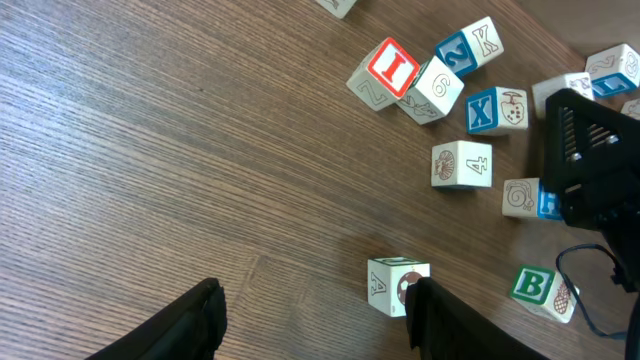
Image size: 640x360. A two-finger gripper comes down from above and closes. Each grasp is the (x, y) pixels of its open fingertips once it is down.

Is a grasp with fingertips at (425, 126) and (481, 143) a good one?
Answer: No

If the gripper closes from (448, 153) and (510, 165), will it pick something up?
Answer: No

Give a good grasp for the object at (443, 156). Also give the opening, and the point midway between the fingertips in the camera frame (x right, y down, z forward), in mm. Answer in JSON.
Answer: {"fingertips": [[443, 131], [462, 201]], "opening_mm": 54, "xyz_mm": [99, -11, 242]}

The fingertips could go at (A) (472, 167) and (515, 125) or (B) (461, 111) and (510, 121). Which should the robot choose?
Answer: B

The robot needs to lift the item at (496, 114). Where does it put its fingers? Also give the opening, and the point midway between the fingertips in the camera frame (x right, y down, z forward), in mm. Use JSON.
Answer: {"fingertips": [[485, 74], [488, 160]], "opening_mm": 70, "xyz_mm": [133, -51, 257]}

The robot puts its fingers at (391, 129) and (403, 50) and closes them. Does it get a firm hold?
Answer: Yes

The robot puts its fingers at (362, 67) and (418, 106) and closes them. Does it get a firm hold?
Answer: No

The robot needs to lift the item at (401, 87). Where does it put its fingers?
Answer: [[382, 144], [406, 35]]

